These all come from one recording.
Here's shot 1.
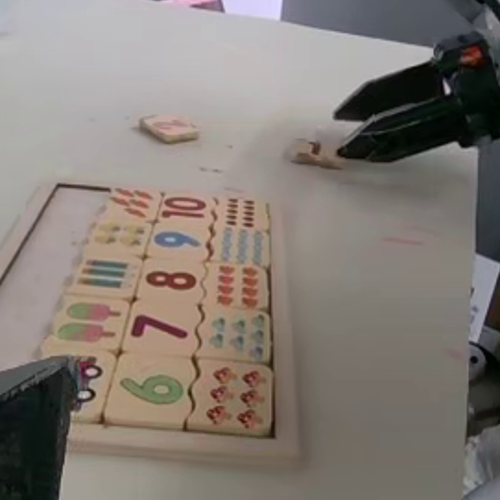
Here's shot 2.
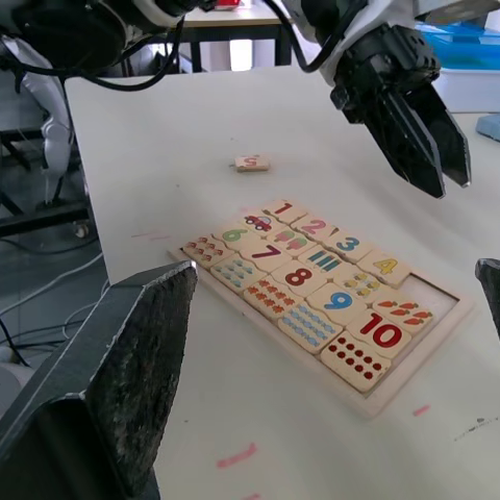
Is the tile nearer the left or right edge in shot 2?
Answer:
right
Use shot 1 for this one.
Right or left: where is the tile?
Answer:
left
